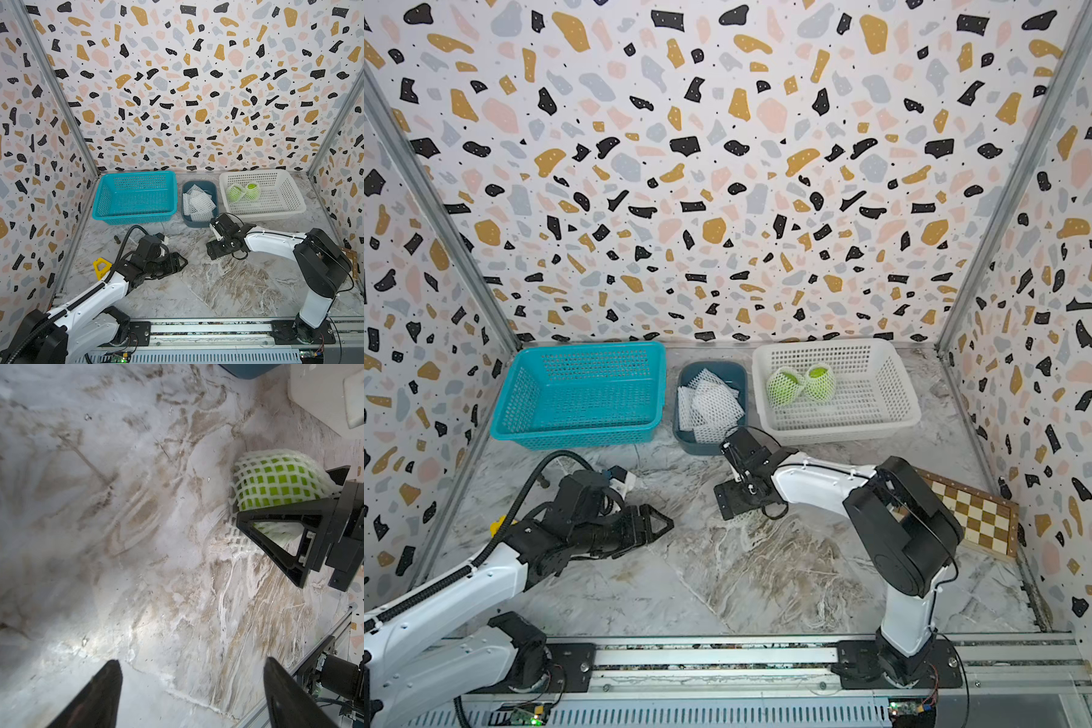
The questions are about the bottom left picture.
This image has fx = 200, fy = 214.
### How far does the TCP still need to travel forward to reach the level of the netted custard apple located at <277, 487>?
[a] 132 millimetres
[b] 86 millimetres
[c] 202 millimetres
[a] 132 millimetres

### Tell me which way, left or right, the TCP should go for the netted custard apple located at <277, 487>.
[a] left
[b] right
[b] right

